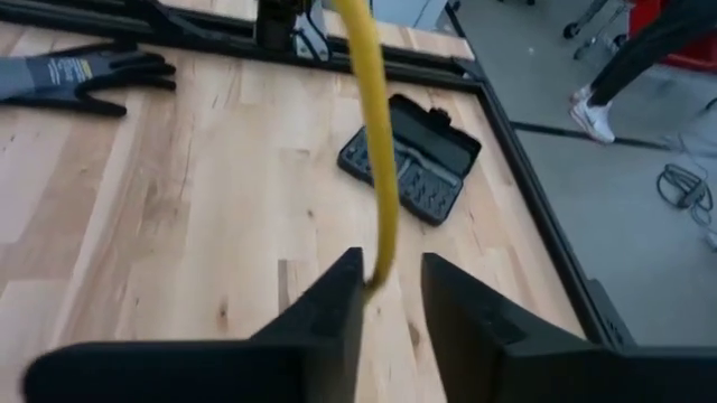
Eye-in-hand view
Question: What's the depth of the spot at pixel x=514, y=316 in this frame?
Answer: ~6.8cm

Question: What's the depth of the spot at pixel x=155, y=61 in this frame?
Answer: ~46.4cm

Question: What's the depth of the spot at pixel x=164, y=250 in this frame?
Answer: ~34.9cm

